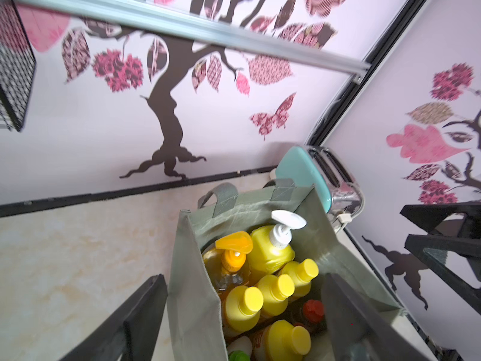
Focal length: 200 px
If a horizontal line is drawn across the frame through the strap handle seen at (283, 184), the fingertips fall below it.
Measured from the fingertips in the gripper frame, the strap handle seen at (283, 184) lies 7.0 cm right, 8.3 cm down and 23.5 cm forward.
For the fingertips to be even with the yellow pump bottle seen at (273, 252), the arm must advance 19.1 cm.
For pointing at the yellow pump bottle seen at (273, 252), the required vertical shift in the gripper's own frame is down.
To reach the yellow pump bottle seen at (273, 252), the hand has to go right.
